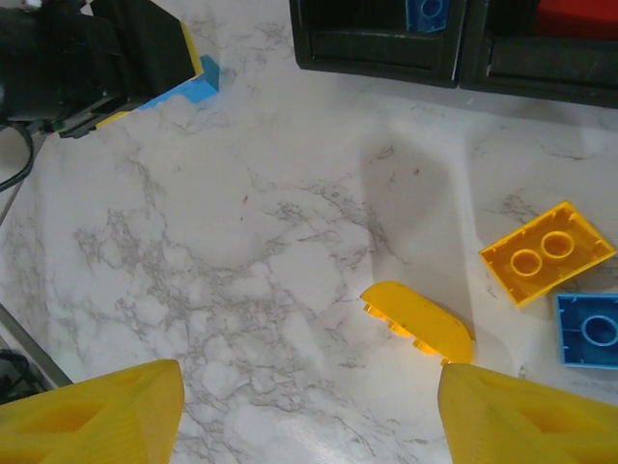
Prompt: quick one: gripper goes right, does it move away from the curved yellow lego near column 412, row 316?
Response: no

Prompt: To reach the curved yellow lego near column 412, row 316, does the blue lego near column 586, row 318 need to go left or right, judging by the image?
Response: left

